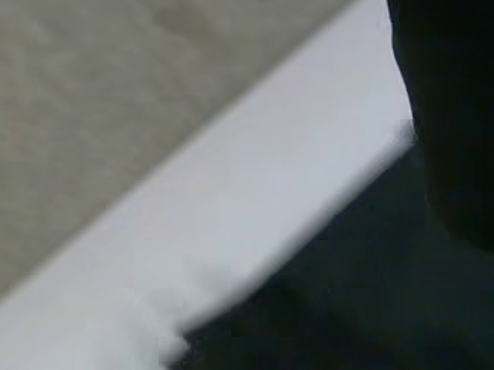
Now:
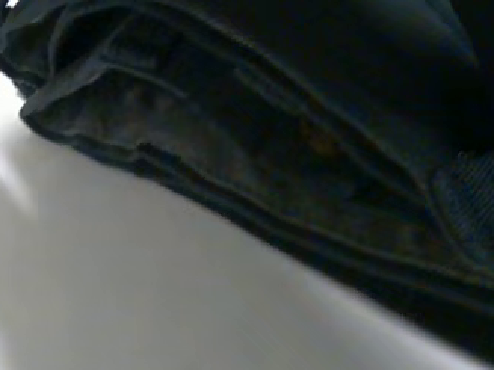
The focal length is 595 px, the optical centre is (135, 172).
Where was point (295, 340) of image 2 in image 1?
out of view
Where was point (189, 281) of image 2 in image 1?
out of view
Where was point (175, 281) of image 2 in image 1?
out of view
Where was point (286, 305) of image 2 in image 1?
out of view
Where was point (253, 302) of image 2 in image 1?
out of view
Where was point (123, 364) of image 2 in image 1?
out of view
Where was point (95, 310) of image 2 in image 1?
out of view
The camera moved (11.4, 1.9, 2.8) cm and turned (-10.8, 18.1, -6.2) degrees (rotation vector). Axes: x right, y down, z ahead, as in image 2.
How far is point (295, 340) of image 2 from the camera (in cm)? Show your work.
Match in image 1: out of view, so can't triangulate
Estimated depth ≈ 22.9 cm
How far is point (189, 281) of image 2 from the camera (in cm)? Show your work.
Match in image 1: out of view, so can't triangulate
Estimated depth ≈ 25.7 cm
